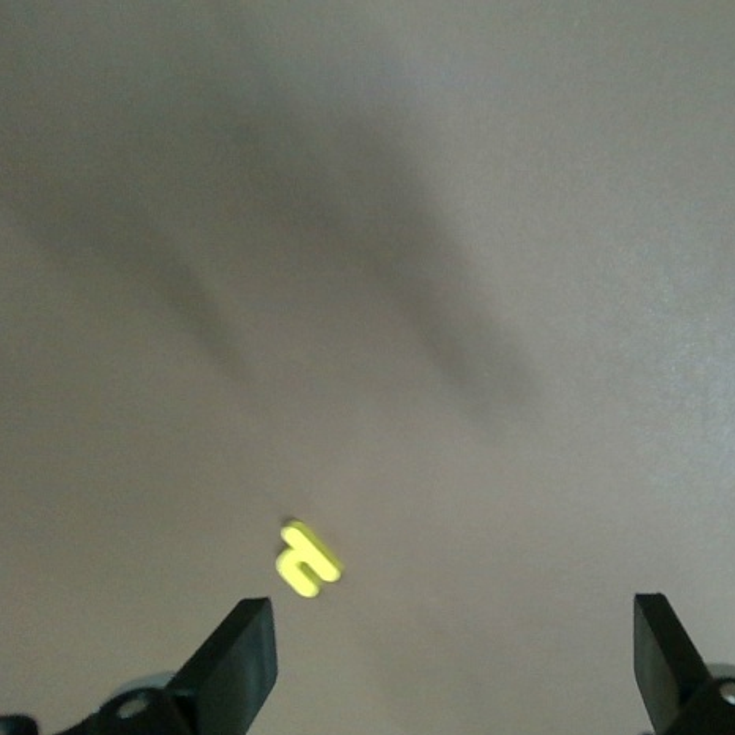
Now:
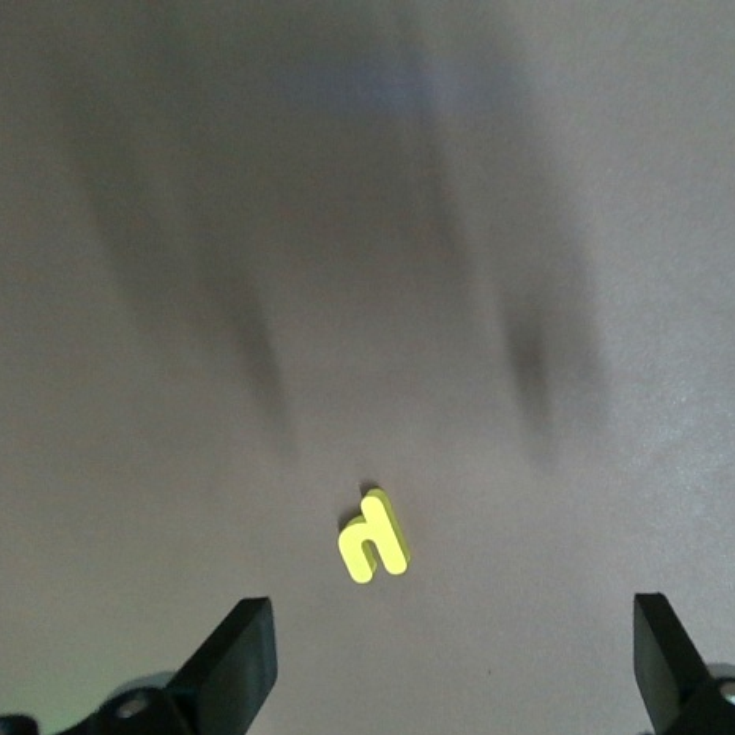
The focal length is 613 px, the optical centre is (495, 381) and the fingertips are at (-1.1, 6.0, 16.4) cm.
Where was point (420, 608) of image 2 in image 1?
[362, 618]
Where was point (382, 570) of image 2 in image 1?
[320, 582]
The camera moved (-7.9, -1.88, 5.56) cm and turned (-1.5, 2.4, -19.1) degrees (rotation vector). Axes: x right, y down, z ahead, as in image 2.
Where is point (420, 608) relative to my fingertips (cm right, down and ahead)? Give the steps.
In image 1: (362, 618)
Lens distortion: small
Corrected for the turn = (362, 618) rotated by (1.5, -2.4, 19.1) degrees = (268, 542)
Disparity in x = 268 − 420 = -152 px
Pixels from centre = 268 − 495 = -227 px
Depth = (focal length × move right − pixels from centre × move ahead) ÷ disparity = (613 × (-7.9) − (-227) × 5.56) ÷ (-152) = (-4842.7 − (-1262.12)) ÷ (-152) = -3580.58 ÷ (-152) = 23.6 cm
Right of the camera = (x − centre x) × depth ÷ focal length = (420 − 495) × 23.6 ÷ 613 = -2.9 cm
Down from the camera = (y − centre y) × depth ÷ focal length = (608 − 381) × 23.6 ÷ 613 = 8.7 cm
Offset = (right, down, depth) − fingertips = (-2.9, 8.7, 23.6) − (-1.1, 6.0, 16.4) = (-1.8, 2.7, 7.2) cm
Between the fingers? no
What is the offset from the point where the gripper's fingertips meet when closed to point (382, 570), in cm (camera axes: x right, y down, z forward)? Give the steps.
In image 1: (320, 582)
Lens distortion: small
Corrected for the turn = (320, 582) rotated by (1.5, -2.4, 19.1) degrees = (239, 495)
Disparity in x = 239 − 382 = -143 px
Pixels from centre = 239 − 495 = -256 px
Depth = (focal length × move right − pixels from centre × move ahead) ÷ disparity = (613 × (-7.9) − (-256) × 5.56) ÷ (-143) = (-4842.7 − (-1423.36)) ÷ (-143) = -3419.34 ÷ (-143) = 23.9 cm
Right of the camera = (x − centre x) × depth ÷ focal length = (382 − 495) × 23.9 ÷ 613 = -4.4 cm
Down from the camera = (y − centre y) × depth ÷ focal length = (570 − 381) × 23.9 ÷ 613 = 7.4 cm
Offset = (right, down, depth) − fingertips = (-4.4, 7.4, 23.9) − (-1.1, 6.0, 16.4) = (-3.3, 1.4, 7.5) cm
Between the fingers? no
